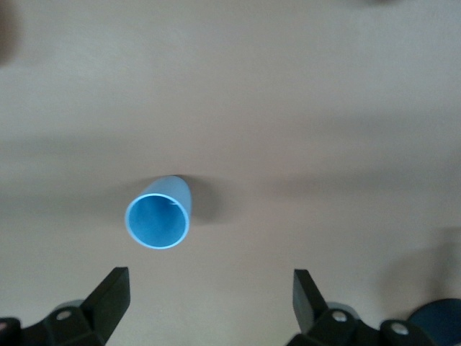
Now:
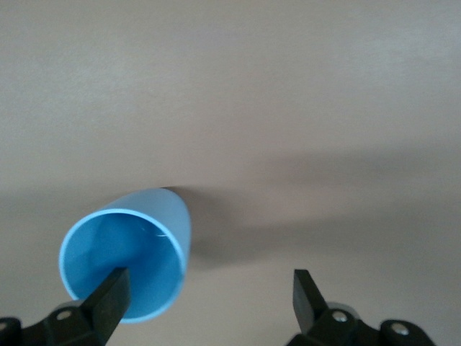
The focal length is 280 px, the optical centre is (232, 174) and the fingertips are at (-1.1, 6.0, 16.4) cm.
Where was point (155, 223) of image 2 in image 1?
[174, 201]
